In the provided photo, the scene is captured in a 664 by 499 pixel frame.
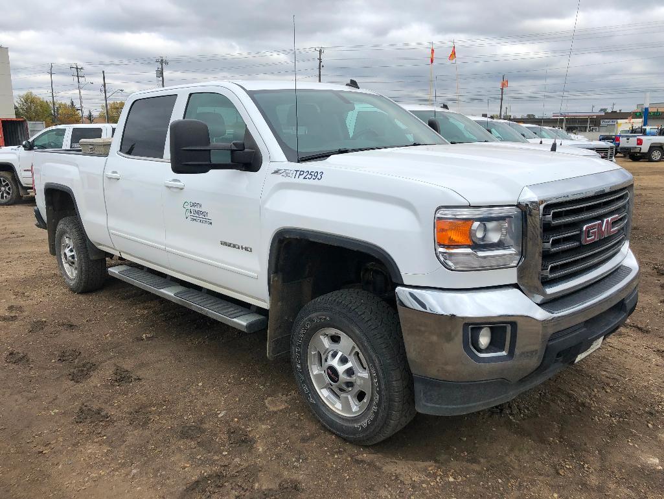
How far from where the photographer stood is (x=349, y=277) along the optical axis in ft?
11.6

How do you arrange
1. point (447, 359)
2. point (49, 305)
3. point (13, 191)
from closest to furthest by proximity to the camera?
point (447, 359) → point (49, 305) → point (13, 191)

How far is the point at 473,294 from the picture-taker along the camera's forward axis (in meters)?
2.48

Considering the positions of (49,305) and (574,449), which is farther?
(49,305)

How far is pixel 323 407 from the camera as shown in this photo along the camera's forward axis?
3221 mm

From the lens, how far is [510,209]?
2.50 meters

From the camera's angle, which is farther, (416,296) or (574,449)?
(574,449)

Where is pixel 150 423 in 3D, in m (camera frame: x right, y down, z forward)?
(-1.12, 1.07, 3.40)

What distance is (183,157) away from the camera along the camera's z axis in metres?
3.15

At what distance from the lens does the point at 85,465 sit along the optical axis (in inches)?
117

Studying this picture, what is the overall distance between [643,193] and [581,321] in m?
13.7

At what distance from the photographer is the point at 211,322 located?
5.16 m

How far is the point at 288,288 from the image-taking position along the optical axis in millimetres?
3418

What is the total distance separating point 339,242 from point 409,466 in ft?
4.09

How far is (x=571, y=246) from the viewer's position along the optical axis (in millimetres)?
2734

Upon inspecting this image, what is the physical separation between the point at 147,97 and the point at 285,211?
7.92 ft

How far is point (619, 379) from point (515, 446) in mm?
1241

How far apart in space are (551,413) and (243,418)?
1917 millimetres

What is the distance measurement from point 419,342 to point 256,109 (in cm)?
189

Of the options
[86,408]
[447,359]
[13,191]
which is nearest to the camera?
[447,359]

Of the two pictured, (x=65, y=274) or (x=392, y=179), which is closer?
(x=392, y=179)

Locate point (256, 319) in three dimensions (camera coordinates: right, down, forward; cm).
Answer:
(-49, 46, 361)

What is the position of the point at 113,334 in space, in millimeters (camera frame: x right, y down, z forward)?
(-1946, 756, 4914)
